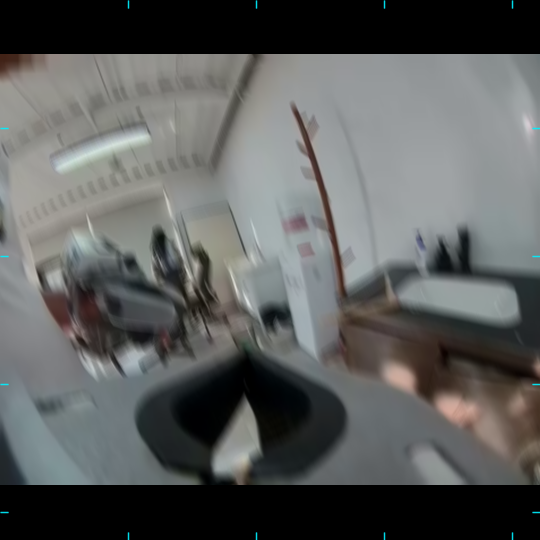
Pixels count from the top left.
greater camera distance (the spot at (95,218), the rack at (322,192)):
the spot at (95,218)
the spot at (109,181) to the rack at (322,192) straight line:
3.69 metres
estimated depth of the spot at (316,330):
1.31 metres
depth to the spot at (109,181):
2.12 metres
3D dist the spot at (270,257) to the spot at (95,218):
3.52 metres
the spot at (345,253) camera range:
1.16 metres
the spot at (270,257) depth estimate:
2.04 metres
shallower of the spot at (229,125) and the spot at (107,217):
the spot at (229,125)
